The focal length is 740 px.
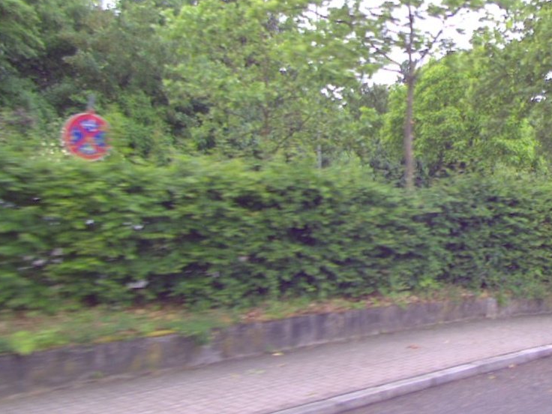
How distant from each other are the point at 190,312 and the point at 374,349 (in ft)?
7.45

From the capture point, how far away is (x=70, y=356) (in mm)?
7143

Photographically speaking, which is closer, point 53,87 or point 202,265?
point 202,265

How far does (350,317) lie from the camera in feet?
32.7

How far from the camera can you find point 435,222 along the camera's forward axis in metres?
12.1

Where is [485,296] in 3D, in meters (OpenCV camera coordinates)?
(3.55, 1.46, 12.24)

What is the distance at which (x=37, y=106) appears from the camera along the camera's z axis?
1426 inches

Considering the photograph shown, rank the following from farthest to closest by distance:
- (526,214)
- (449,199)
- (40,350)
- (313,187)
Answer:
(526,214) > (449,199) > (313,187) > (40,350)

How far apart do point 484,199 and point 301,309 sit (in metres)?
4.84

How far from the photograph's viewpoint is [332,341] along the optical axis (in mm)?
9475

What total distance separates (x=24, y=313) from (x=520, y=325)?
716 cm

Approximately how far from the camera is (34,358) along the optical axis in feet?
22.8

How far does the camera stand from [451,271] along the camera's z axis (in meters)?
12.4

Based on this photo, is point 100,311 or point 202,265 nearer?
point 100,311

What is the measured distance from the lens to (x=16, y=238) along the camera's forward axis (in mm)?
7784

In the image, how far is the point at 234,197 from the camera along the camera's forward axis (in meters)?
9.69

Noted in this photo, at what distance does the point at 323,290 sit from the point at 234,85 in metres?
11.7

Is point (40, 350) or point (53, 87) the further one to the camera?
point (53, 87)

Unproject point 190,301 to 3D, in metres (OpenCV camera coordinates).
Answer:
(-0.98, 1.08, 9.07)

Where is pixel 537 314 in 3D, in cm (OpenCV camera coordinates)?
(460, 183, 1259)

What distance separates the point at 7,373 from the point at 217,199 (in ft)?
11.0

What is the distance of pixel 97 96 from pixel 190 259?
2903 cm

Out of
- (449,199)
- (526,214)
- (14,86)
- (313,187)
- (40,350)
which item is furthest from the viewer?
(14,86)
